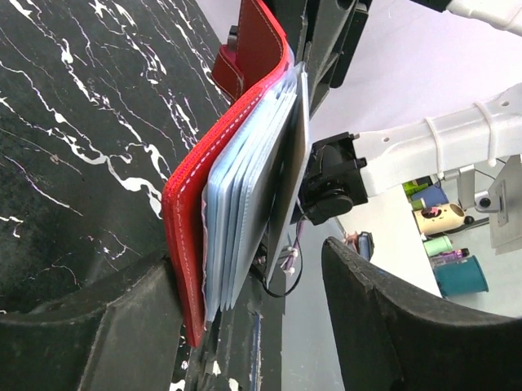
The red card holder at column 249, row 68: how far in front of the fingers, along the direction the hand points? 89 millimetres
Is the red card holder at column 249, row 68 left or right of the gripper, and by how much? 4 millimetres left
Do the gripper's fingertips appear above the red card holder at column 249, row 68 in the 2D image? no
